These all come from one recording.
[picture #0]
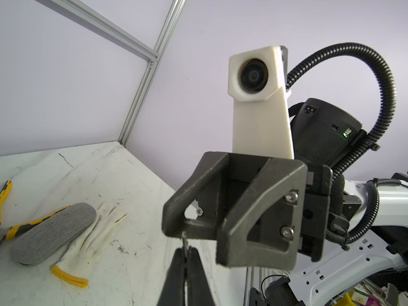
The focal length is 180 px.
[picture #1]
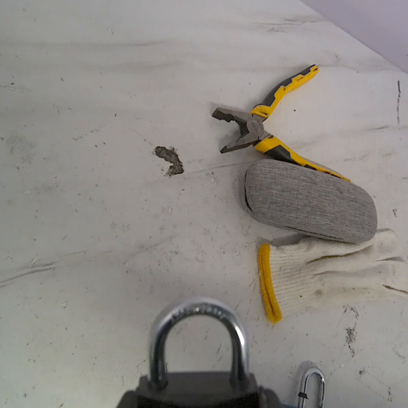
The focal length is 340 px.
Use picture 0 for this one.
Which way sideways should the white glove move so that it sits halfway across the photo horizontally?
Right

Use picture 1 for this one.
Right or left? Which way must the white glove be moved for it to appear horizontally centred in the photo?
Left

